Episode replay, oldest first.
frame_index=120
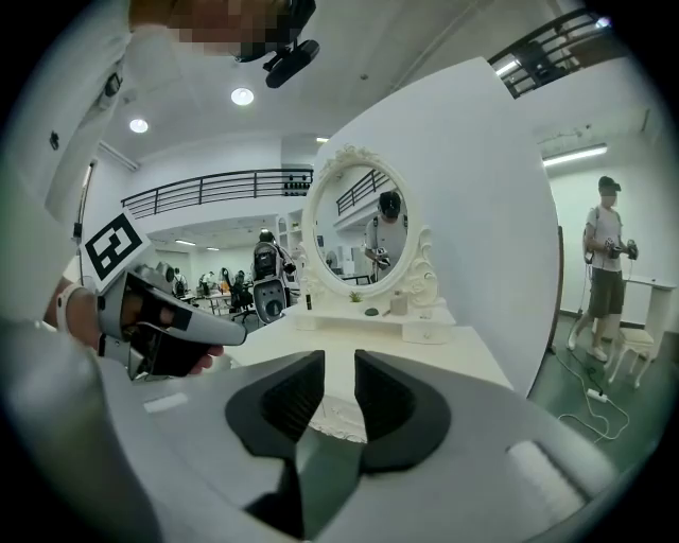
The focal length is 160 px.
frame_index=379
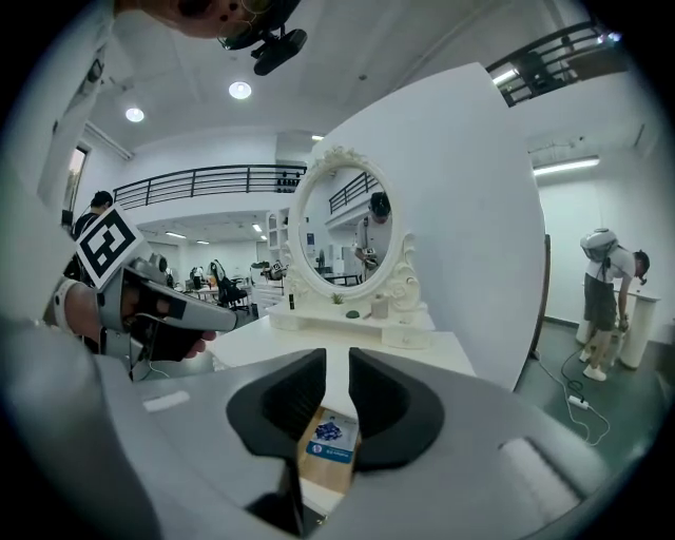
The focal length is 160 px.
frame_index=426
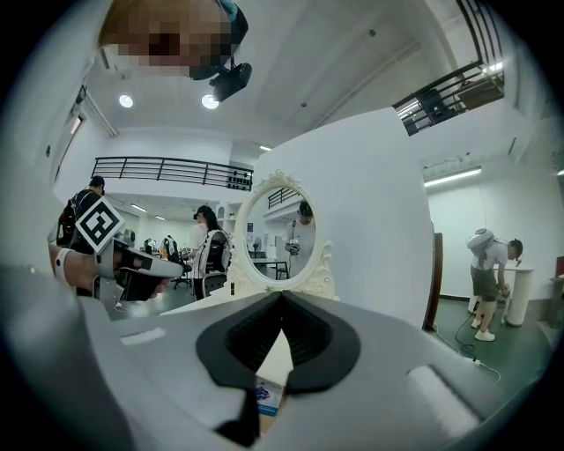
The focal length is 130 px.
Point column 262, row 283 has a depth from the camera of 0.73m.
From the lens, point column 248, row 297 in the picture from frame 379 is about 3.34m away.
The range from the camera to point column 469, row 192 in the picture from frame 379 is 0.53m.
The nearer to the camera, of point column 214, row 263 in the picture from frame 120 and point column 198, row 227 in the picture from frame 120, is point column 198, row 227 in the picture from frame 120.
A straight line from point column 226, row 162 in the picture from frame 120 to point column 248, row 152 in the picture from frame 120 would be 0.66m long.
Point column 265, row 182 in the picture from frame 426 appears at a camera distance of 0.80m.
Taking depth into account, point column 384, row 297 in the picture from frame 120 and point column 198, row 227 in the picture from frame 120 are 5.01m apart.
